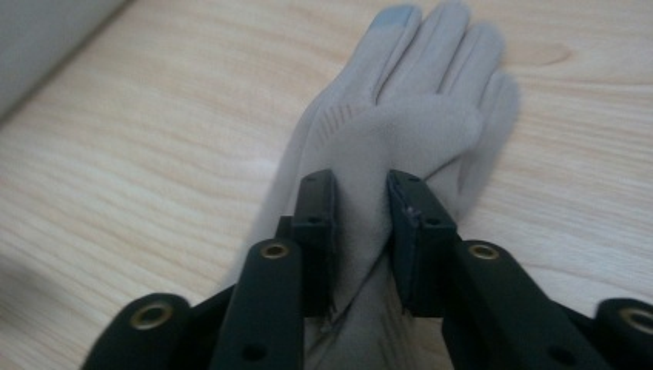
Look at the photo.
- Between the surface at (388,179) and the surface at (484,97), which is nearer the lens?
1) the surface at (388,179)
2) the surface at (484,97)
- 1
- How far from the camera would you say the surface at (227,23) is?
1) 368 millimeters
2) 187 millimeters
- 2
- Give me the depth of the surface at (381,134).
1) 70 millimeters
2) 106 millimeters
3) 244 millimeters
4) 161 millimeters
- 2
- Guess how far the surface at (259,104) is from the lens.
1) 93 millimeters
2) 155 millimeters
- 2
